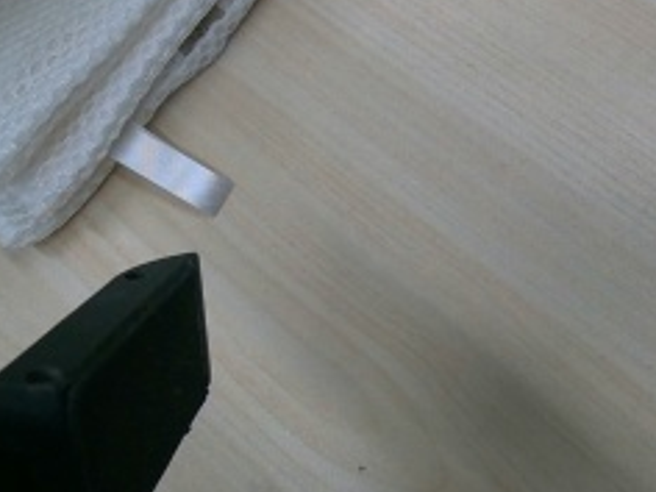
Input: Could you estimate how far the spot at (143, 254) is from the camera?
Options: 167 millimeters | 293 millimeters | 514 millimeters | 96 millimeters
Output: 167 millimeters
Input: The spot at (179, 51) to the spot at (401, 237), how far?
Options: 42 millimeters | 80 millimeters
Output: 80 millimeters
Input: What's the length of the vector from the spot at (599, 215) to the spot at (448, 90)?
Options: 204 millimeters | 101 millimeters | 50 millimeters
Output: 50 millimeters
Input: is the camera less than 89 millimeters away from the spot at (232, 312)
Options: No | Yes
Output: No
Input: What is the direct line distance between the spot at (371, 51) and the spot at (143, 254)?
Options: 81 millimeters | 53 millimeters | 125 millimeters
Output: 81 millimeters
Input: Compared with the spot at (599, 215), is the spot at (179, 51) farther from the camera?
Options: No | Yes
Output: Yes
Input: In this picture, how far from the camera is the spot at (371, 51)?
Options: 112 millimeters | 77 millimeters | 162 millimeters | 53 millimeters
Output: 162 millimeters
